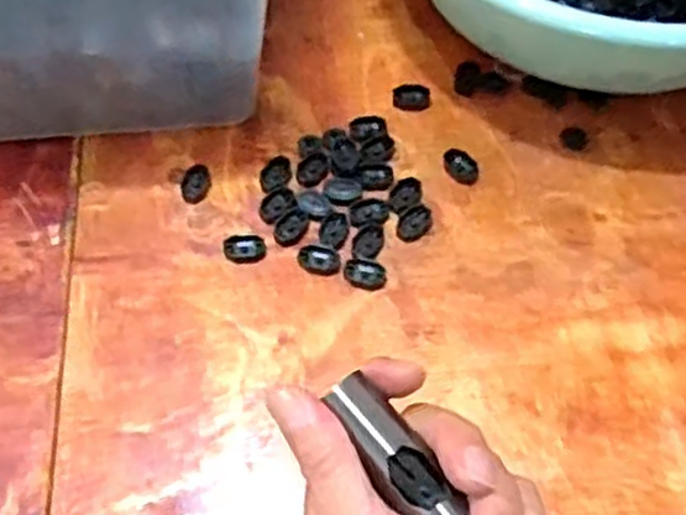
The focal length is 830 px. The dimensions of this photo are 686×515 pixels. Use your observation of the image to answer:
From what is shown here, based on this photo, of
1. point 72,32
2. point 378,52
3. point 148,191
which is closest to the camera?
point 72,32

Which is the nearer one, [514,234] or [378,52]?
[514,234]

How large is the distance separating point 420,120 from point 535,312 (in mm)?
133

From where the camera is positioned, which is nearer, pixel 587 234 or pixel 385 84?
pixel 587 234

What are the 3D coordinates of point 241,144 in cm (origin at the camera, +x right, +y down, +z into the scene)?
(-5.9, -6.6, 48.3)

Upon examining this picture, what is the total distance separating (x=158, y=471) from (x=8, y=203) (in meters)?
0.181

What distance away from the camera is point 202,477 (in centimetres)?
39.1

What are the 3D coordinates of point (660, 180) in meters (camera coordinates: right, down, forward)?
(0.177, -0.043, 0.469)

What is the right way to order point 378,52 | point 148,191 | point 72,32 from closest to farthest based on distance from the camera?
point 72,32
point 148,191
point 378,52

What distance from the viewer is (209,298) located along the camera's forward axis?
43.4 cm

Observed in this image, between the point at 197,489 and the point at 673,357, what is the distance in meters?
0.241

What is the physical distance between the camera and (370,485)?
0.289m

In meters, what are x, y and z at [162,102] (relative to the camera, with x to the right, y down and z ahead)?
(-0.103, -0.088, 0.472)

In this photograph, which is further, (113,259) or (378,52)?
(378,52)

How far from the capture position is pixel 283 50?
1.710 feet

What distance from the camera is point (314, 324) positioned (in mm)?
428

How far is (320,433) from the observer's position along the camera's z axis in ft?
0.960

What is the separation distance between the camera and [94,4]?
40.7 cm

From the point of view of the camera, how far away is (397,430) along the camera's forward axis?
0.999 feet

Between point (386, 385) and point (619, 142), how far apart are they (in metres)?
0.250

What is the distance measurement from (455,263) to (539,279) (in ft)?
0.148

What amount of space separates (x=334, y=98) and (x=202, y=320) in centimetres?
15.9

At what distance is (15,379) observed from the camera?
412 millimetres
